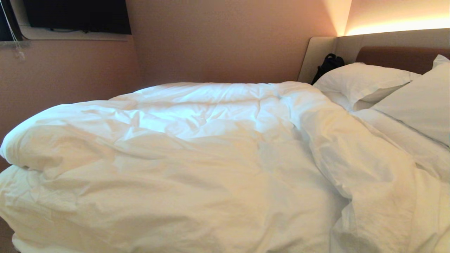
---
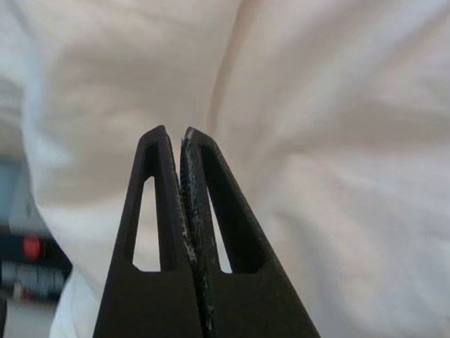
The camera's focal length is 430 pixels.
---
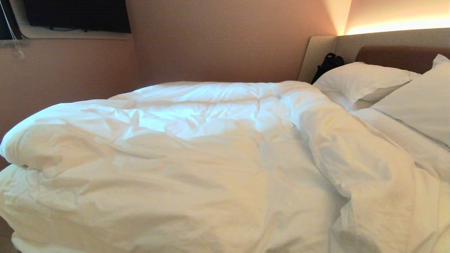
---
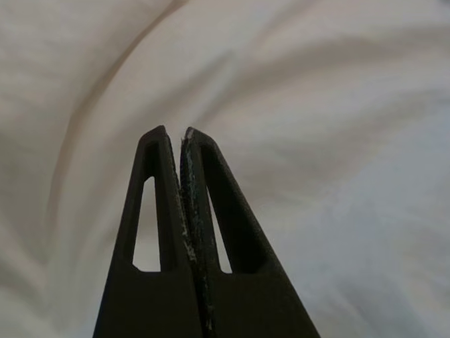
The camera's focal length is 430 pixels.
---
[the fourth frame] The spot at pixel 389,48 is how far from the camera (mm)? 245 mm
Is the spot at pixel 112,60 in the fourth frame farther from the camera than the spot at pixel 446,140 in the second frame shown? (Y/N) Y
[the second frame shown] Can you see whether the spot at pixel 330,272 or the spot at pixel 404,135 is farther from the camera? the spot at pixel 330,272
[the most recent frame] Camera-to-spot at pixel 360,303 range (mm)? 180 mm
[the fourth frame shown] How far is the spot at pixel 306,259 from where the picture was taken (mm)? 195 mm
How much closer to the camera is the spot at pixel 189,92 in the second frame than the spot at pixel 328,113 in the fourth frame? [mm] 49 mm
